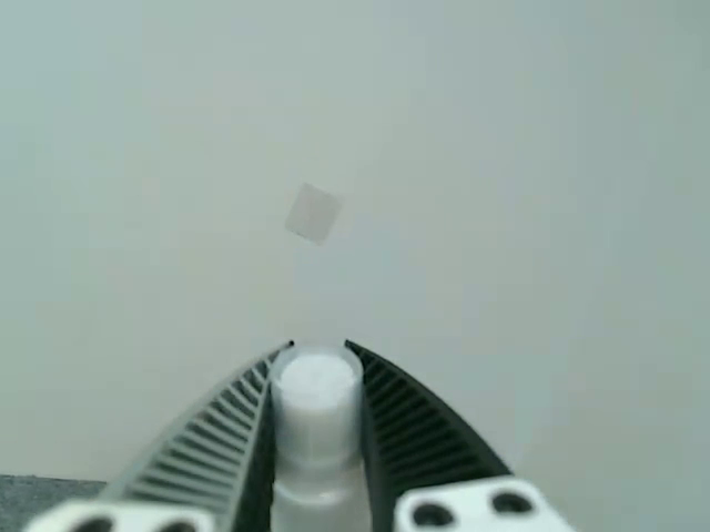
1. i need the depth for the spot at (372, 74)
43.5 centimetres.
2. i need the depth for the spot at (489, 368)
52.0 centimetres.
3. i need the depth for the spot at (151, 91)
40.9 centimetres.
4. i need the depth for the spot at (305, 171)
44.5 centimetres.
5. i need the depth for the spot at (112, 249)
43.2 centimetres.
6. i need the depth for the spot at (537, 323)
51.6 centimetres.
